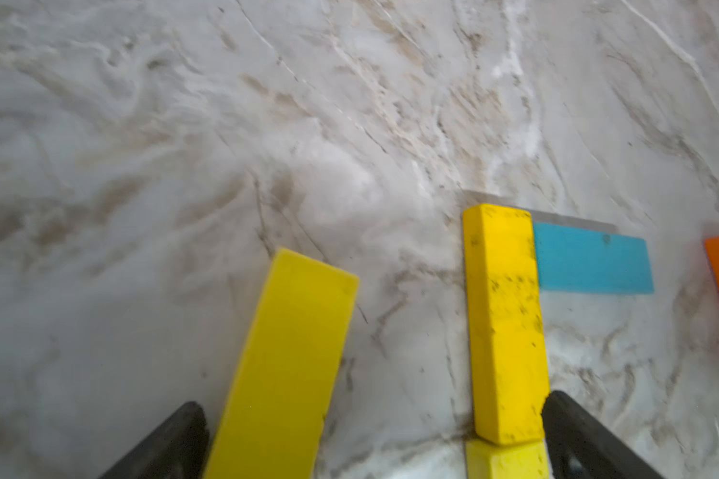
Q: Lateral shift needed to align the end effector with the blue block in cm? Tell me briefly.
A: Maybe 11.6 cm right.
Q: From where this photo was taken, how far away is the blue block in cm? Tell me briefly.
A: Depth: 16.3 cm.
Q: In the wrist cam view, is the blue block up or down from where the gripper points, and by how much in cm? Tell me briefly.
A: I'd say 0.3 cm up.
